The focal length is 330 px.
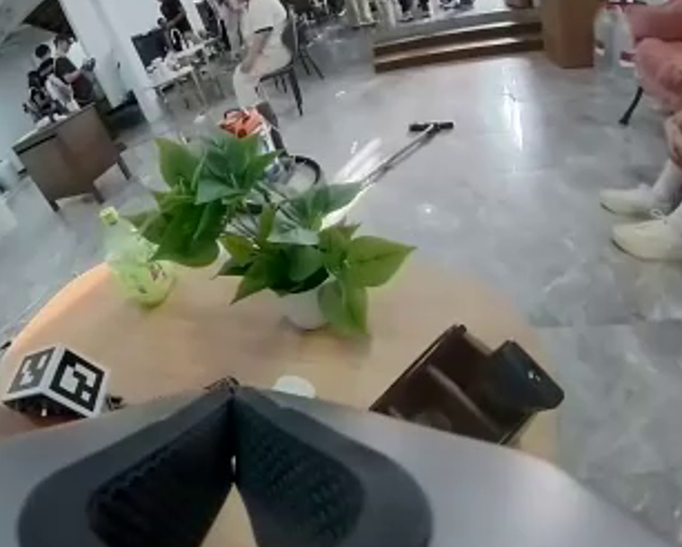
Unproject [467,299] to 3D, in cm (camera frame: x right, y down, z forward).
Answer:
(18.0, 3.8, 49.8)

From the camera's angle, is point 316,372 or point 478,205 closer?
point 316,372

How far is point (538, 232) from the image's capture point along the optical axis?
3.943 ft

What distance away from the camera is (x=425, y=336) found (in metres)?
0.468

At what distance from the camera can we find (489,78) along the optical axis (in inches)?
91.91

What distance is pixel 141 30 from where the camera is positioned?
3.470 meters

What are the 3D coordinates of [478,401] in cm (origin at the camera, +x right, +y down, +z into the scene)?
(11.8, 10.6, 28.7)

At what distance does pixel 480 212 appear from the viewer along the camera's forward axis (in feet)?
4.383

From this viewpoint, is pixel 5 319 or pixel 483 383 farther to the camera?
pixel 5 319

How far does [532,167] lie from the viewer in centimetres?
146.9

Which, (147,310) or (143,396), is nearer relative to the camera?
(143,396)

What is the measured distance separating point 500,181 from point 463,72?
168.5cm

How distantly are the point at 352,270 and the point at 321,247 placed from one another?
4.9 cm

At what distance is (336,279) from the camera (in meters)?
0.419

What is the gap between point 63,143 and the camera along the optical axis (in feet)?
5.835

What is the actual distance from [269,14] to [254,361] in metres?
2.498

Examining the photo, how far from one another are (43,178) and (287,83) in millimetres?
2833

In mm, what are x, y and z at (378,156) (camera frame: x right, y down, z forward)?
(222, -617, 1794)

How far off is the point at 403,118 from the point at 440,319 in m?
1.946

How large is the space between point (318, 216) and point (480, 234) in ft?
3.194

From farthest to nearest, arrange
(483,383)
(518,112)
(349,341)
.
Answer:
1. (518,112)
2. (349,341)
3. (483,383)

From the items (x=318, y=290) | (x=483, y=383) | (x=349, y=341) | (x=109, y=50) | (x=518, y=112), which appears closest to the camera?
(x=483, y=383)

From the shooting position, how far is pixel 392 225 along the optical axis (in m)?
1.375
